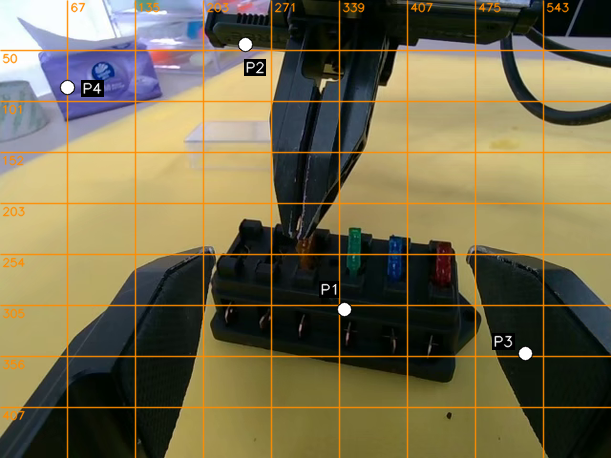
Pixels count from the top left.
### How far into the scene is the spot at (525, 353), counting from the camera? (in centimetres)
~7.6 cm

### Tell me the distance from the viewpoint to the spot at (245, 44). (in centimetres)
~16.3 cm

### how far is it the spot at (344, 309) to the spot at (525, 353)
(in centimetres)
~6.9 cm

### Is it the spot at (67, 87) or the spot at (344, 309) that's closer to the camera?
The spot at (344, 309)

